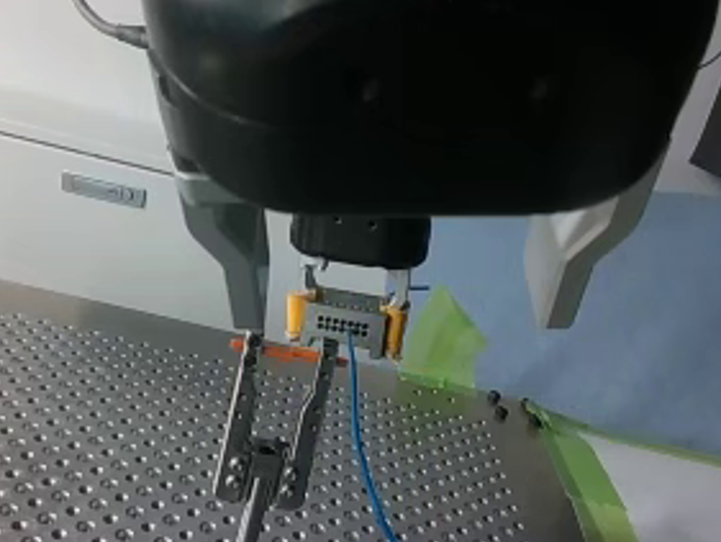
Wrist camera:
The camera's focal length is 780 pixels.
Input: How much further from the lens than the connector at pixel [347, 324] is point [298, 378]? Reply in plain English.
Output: The depth gap between the connector at pixel [347, 324] and the farther point [298, 378] is 8.5 inches.
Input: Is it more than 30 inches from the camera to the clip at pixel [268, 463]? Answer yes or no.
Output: no
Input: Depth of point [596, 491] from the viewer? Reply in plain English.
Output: Point [596, 491] lies at roughly 22.5 inches from the camera.
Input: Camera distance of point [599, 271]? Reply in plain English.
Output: From the viewpoint of this photo, point [599, 271] is 39.8 inches away.
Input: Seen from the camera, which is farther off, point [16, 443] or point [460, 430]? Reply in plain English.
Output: For point [16, 443] versus point [460, 430], the deeper object is point [460, 430].
